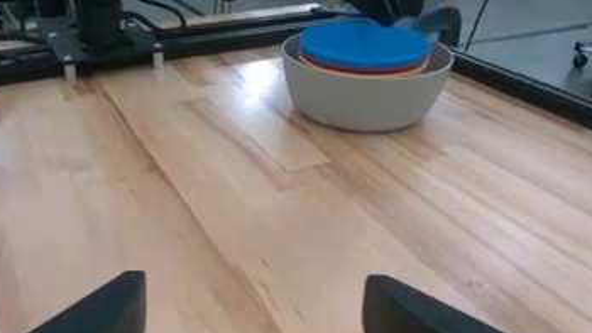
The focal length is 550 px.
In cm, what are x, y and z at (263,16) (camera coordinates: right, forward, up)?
(-5.2, 83.1, 22.2)

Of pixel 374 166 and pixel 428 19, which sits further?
pixel 428 19

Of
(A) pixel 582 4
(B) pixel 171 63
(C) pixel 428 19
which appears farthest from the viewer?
(A) pixel 582 4

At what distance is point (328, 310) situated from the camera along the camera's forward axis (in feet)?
1.036

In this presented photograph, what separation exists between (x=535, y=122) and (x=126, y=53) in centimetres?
43.9

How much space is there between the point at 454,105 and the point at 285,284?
33.6 centimetres

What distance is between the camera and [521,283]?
0.353 metres

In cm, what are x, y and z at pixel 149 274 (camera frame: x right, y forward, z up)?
(-9.1, 32.9, -6.7)

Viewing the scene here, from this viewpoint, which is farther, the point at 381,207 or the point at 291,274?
the point at 381,207

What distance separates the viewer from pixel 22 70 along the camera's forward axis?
0.593 m

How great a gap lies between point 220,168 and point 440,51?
0.813 feet

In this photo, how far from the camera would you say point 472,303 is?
0.333 m

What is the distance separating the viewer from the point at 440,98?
1.987 feet

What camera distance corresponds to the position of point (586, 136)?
54.6 centimetres

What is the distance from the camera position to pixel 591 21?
4.307 meters

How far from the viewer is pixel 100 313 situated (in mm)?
79

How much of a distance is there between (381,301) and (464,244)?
0.301 meters
